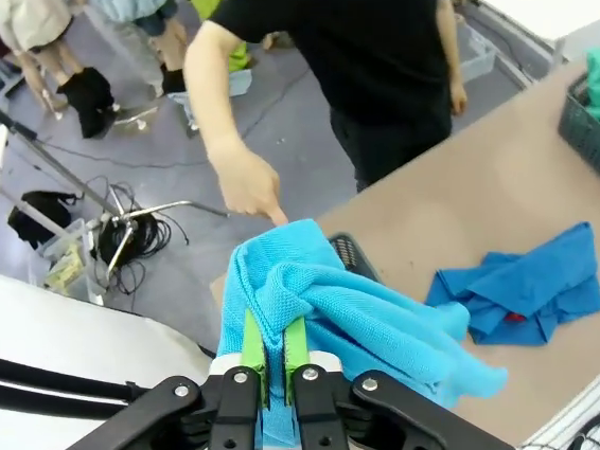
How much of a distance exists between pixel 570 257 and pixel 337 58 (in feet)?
1.942

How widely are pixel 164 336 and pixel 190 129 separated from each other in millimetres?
1292

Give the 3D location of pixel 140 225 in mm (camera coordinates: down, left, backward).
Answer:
(1, 886, -2021)

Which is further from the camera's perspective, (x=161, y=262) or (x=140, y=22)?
(x=161, y=262)

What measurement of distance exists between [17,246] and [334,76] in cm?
253.8

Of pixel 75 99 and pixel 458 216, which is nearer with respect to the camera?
pixel 458 216

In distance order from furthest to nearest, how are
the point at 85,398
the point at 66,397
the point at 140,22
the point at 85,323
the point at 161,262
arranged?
the point at 161,262, the point at 140,22, the point at 85,323, the point at 85,398, the point at 66,397

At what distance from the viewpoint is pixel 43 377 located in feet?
1.084

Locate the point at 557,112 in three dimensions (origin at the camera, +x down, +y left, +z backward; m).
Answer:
(-0.274, -0.629, -0.767)

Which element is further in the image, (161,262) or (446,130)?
(161,262)

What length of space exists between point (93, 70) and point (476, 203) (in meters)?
2.753

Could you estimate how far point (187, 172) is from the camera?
7.070 feet

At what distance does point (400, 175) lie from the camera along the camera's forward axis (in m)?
0.801

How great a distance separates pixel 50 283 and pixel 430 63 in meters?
2.133

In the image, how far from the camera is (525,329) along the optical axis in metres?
0.592

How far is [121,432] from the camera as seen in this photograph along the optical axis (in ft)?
0.251

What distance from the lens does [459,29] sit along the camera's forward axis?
6.664 ft

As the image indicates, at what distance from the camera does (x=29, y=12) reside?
1.706 meters

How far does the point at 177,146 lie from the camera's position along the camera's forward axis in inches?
89.37

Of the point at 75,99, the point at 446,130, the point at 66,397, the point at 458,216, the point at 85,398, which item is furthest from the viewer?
the point at 75,99

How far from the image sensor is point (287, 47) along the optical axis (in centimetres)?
246.9

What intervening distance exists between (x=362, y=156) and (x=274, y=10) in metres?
0.522

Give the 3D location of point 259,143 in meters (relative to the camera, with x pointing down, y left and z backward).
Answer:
(-0.454, 0.226, -2.104)
